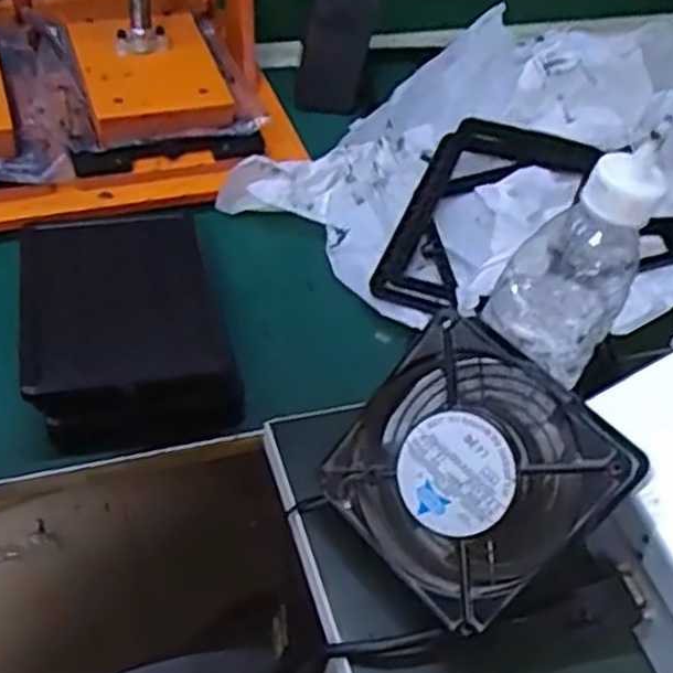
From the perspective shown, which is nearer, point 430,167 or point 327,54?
point 430,167

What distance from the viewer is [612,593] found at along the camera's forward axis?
418 mm

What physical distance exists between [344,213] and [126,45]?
0.706 feet

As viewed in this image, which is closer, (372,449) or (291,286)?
(372,449)

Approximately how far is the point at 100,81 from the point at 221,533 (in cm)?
87.2

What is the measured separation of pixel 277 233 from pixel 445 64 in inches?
9.49

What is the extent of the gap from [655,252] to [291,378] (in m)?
0.266

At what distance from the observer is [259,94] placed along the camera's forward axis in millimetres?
705

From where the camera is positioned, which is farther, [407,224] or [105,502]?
[105,502]

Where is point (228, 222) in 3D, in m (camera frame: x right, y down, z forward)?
(-0.083, -0.085, 0.621)

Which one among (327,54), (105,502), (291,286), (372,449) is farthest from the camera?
(105,502)

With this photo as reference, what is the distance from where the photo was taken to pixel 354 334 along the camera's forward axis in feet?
1.877

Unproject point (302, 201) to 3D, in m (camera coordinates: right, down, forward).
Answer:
(-0.027, -0.100, 0.623)

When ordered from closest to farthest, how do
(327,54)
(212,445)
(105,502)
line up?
(212,445) → (327,54) → (105,502)

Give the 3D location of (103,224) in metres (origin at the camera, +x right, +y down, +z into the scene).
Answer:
(-0.165, -0.077, 0.570)

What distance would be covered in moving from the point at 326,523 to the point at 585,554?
14.1 cm

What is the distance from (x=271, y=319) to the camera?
1.886 ft

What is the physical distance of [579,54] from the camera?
2.074 ft

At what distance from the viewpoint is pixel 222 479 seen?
129.2 centimetres

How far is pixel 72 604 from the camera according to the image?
1.283 m

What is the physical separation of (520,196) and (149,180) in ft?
0.901

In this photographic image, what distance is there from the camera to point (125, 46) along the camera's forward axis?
64.3 cm

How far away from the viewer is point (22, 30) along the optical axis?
26.19 inches
